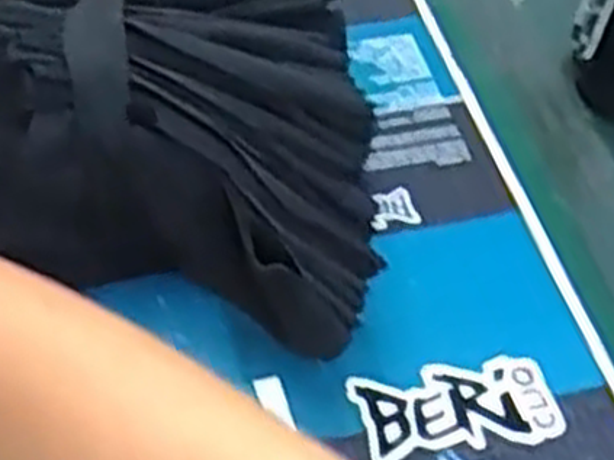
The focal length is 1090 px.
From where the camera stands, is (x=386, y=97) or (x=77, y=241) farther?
(x=386, y=97)

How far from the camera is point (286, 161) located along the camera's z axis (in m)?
0.440

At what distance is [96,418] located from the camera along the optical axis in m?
0.333

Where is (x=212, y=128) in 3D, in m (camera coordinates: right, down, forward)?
(-0.038, -0.041, 0.435)

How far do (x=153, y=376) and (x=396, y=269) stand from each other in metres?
0.206

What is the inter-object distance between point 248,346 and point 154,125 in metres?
0.115

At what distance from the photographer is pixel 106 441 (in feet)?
1.094

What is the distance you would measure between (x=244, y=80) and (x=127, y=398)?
0.506 feet

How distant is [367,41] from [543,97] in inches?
3.78

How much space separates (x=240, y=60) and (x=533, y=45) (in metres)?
0.228

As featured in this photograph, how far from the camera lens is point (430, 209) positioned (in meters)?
0.542

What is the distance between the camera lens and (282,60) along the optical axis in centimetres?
44.4

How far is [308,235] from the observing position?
44.2 centimetres

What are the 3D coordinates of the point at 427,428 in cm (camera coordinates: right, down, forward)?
(4.9, 8.3, 47.8)

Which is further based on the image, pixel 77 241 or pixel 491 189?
pixel 491 189

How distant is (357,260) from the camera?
0.449 metres

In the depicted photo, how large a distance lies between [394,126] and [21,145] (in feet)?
0.694

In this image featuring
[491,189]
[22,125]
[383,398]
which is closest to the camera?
[22,125]

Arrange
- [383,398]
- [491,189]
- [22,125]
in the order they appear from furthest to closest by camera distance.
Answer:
[491,189], [383,398], [22,125]

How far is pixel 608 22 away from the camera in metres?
0.558

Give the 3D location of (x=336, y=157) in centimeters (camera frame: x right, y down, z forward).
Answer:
(1.1, -2.9, 44.1)

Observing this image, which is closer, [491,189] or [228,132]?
[228,132]

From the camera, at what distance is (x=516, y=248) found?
53.5cm
